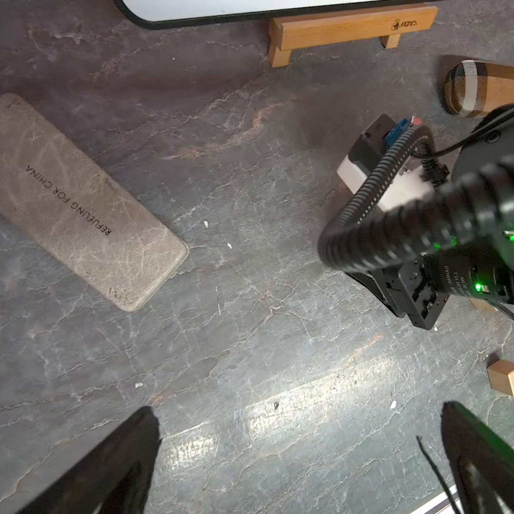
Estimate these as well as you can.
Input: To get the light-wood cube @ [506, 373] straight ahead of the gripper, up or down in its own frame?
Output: Down.
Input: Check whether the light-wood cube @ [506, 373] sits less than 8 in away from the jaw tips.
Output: Nope.
